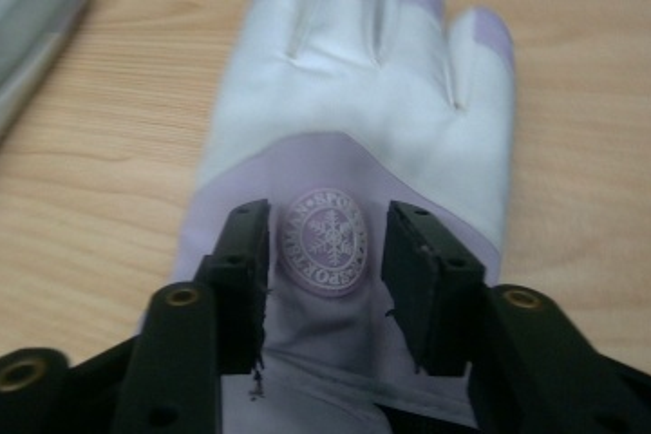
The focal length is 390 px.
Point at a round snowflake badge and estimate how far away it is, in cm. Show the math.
Position in the image: (326, 243)
Opposite edges: (320, 293), (327, 189)
Span in the image = √((327 − 320)² + (293 − 189)²) = 104 px
Real span ≈ 2.6 cm
Distance = focal length × real span / span in the image = 390 × 2.6 / 104 = 9.8 cm
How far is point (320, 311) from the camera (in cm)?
9.4
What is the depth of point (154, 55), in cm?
19.6
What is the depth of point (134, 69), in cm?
19.3
